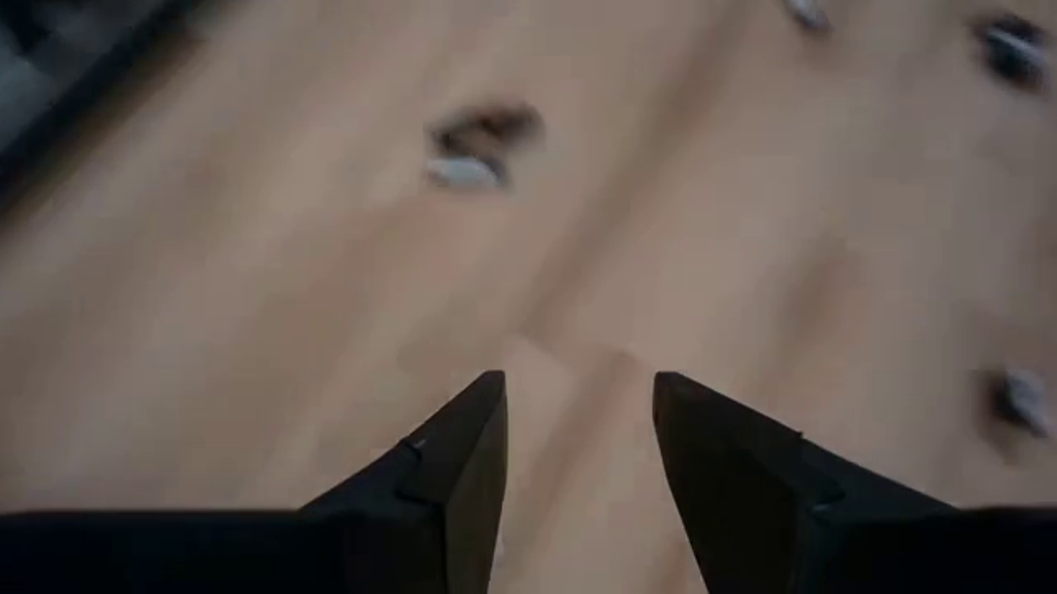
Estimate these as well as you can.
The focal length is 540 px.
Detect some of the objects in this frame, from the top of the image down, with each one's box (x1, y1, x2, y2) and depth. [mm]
small black and white object: [973, 13, 1049, 87], 381 mm
small black and white object: [426, 101, 542, 190], 307 mm
small white object: [426, 157, 502, 188], 305 mm
small black and white object: [989, 370, 1052, 439], 331 mm
small white object: [1007, 370, 1052, 437], 333 mm

